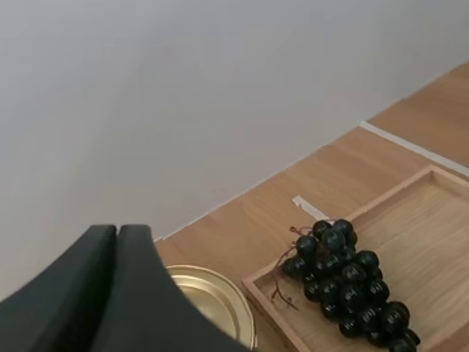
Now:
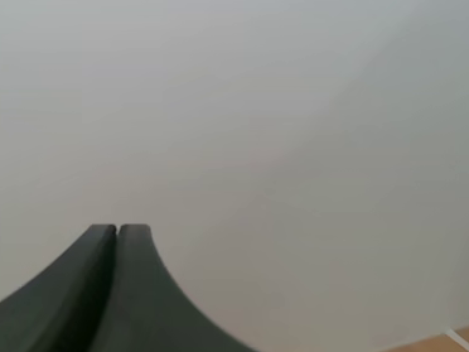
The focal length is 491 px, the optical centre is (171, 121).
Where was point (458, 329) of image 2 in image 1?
[369, 119]
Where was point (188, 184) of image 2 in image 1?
[85, 44]
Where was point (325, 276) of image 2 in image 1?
[245, 103]
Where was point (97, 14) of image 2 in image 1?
out of view
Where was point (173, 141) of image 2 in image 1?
[56, 1]
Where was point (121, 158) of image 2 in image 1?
[2, 33]
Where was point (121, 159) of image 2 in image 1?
[3, 34]
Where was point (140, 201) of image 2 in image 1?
[38, 74]
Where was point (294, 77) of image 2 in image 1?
out of view
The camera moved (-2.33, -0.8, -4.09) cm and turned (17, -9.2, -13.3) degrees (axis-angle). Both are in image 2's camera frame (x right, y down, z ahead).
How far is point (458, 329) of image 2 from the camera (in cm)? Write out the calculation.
Same point in image 1: (369, 119)
Lens distortion: small
Corrected for the turn = (369, 119) rotated by (-17, 9.2, 13.3) degrees = (460, 338)
Shift in y = 338 - 329 = 9 px, too small to triangulate
Estimated depth ≈ 65.5 cm
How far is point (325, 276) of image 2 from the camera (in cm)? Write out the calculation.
Same point in image 1: (245, 103)
Lens distortion: small
Corrected for the turn = (245, 103) rotated by (-17, 9.2, 13.3) degrees = (318, 282)
Shift in x = 318 - 325 = -7 px, too small to triangulate
Estimated depth ≈ 61.2 cm
